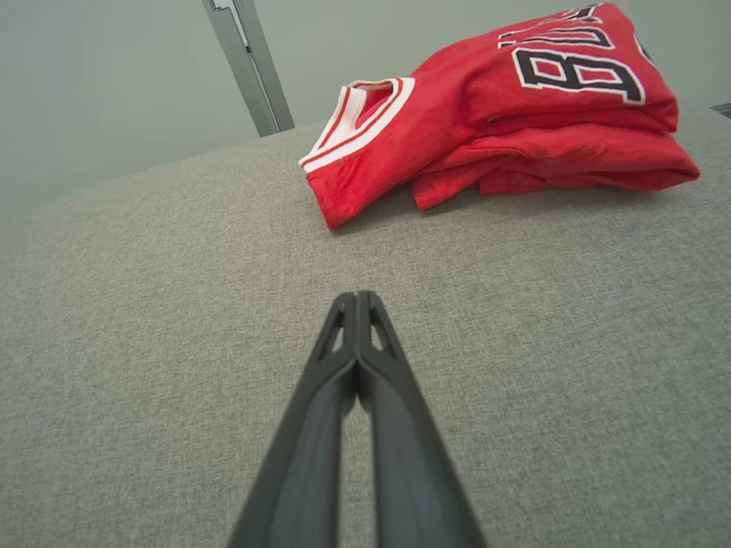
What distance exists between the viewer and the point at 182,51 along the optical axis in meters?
0.59

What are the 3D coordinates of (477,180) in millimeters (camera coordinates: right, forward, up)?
(69, 235, 57)

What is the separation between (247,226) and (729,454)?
274mm

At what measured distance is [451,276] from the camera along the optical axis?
0.21 metres

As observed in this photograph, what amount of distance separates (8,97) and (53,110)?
70mm

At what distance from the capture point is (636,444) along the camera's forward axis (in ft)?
0.47

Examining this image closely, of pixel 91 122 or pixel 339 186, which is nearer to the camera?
pixel 339 186

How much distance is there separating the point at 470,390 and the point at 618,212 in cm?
14.1

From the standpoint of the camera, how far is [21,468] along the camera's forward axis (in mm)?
173

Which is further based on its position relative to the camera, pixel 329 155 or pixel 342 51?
pixel 342 51

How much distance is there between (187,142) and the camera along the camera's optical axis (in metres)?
0.69

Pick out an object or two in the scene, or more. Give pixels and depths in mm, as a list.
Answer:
- garment (503, 107): 209 mm

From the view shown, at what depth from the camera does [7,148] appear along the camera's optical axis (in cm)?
62.7

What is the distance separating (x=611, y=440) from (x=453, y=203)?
15.2 cm

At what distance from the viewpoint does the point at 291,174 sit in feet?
1.03

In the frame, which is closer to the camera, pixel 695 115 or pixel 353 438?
pixel 353 438

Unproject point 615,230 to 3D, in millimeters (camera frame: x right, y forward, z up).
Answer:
(137, 212, 24)

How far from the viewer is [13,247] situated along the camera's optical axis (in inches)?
13.46
